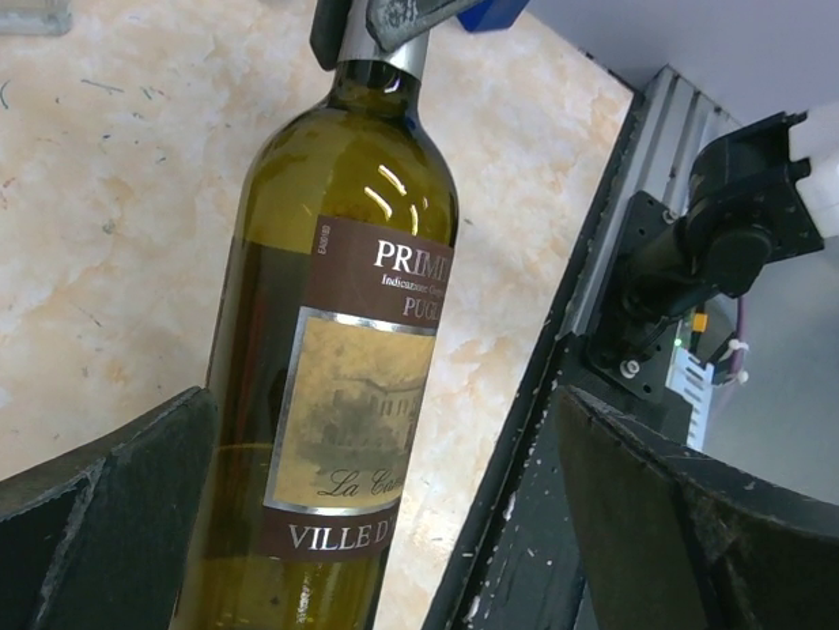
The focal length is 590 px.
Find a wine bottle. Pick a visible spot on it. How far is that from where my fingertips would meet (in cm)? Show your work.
Where the fingertips would meet: pixel (382, 403), depth ≈ 14.9 cm
Wine bottle: pixel (346, 217), depth ≈ 16.9 cm
Ahead = object depth - fingertip depth = 16.9 - 14.9 = 2.0 cm
Right of the fingertips ≈ -1.0 cm
Down from the fingertips ≈ -5.1 cm
Total distance = sqrt(ahead^2 + right^2 + down^2) = sqrt(2.0^2 + (-1.0)^2 + (-5.1)^2) = 5.6 cm
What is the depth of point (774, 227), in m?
0.35
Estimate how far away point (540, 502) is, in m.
0.37
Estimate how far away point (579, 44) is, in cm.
65.4
